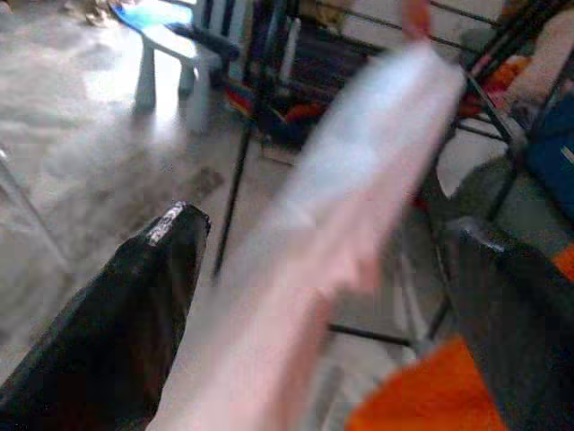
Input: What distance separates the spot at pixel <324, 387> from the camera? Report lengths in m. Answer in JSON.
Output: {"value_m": 0.793}
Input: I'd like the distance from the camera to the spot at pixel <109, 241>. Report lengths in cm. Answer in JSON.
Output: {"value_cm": 90.3}
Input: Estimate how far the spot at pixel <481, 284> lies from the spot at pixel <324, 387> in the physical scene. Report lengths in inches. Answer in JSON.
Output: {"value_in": 31.7}
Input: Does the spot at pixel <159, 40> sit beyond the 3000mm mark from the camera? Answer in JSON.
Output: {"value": false}
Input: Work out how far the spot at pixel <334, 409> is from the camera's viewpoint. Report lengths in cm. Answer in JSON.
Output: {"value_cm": 77.3}
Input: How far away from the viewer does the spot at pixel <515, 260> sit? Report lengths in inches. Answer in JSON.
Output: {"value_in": 2.8}
